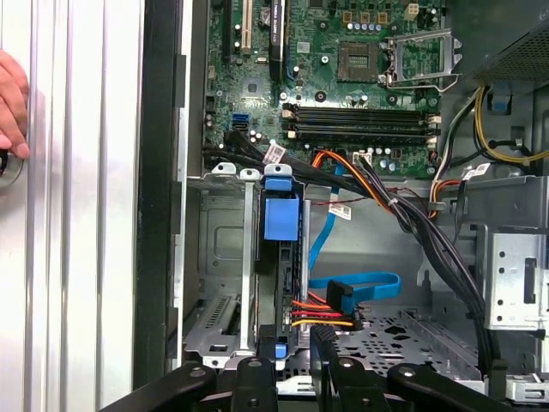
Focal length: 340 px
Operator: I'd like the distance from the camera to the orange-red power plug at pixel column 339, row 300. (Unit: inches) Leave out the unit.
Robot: 7
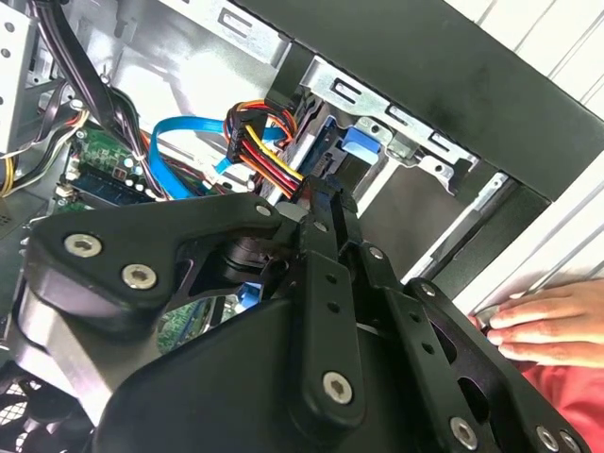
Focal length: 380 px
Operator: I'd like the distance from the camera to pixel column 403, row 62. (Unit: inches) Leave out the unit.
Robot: 5
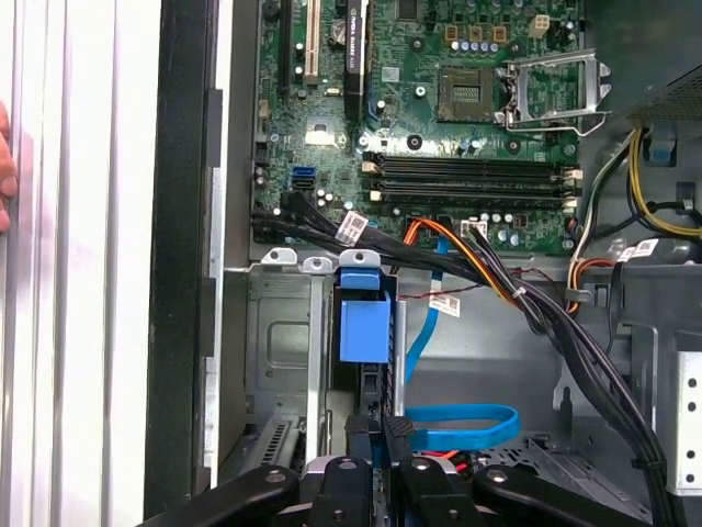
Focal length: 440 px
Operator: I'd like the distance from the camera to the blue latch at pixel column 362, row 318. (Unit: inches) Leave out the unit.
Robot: 7
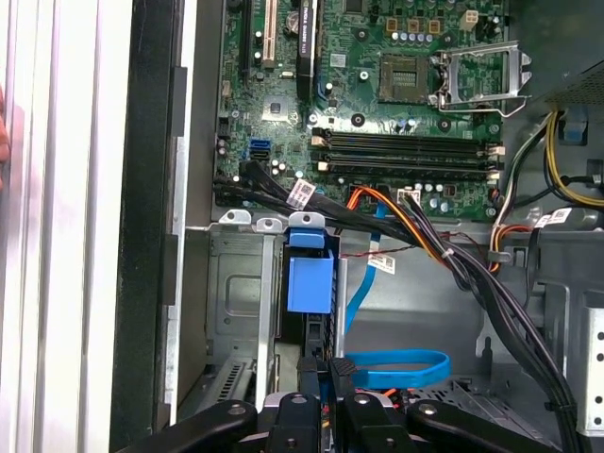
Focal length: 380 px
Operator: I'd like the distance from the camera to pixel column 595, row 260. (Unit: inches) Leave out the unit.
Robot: 9
